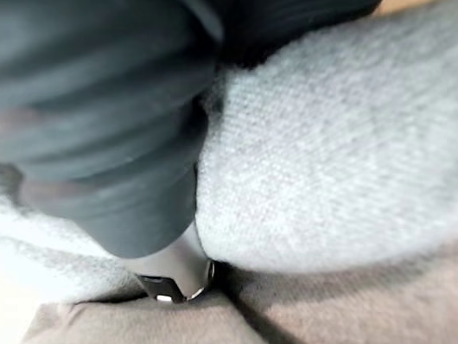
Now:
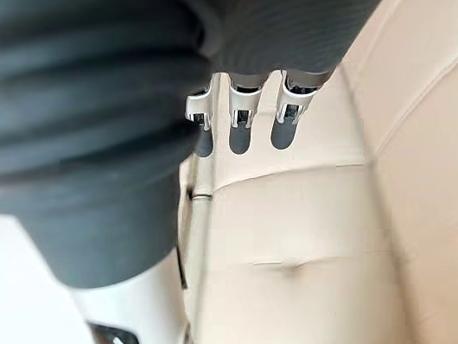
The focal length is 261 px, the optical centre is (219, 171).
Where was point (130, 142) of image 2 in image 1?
on the gripper
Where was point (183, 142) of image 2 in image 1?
on the gripper
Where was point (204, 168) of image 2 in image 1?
hidden
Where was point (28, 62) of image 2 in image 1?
on the gripper
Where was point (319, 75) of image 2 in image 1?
on the gripper
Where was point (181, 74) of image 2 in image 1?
on the gripper
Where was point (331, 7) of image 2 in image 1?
on the gripper
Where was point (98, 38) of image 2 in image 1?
on the gripper
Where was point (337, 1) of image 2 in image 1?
on the gripper
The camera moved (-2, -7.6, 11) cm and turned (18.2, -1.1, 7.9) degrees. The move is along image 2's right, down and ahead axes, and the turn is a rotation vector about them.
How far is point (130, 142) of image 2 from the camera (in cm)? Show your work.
Same point in image 1: it moves with the camera, so can't triangulate
Depth ~ 5.4 cm
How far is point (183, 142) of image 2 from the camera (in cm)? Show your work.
Same point in image 1: it moves with the camera, so can't triangulate
Depth ~ 6.2 cm
